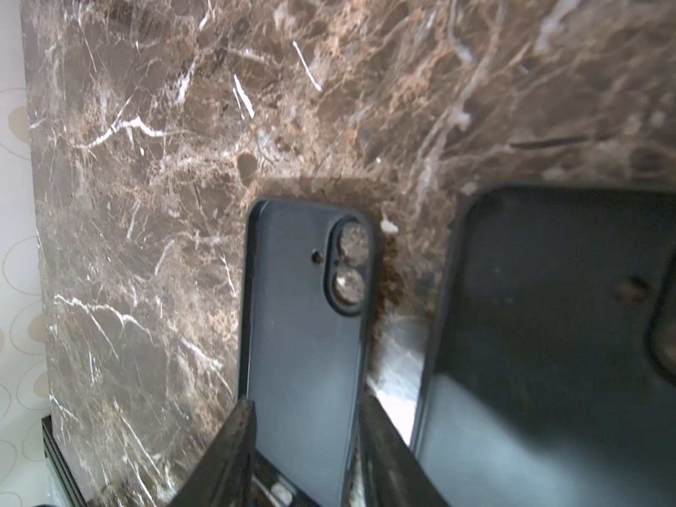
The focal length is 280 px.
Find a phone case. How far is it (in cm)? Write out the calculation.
Pixel: (303, 333)
Endpoints: (287, 482), (317, 203)
Span in the image = √((317 − 287)² + (482 − 203)²) = 281 px
Actual span ≈ 14.5 cm
Depth = focal length × actual span / span in the image = 280 × 14.5 / 281 = 14.4 cm
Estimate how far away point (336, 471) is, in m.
0.138
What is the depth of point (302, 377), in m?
0.146
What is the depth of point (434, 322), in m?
0.104
